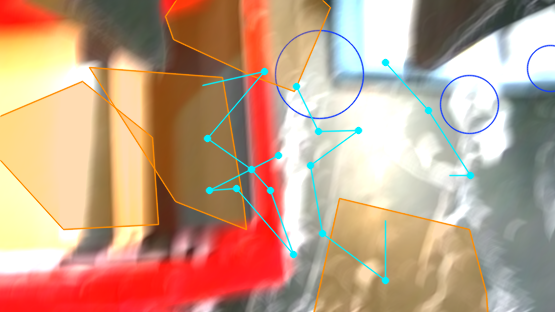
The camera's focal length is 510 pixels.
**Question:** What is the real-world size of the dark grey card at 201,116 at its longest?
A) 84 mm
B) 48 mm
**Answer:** A)

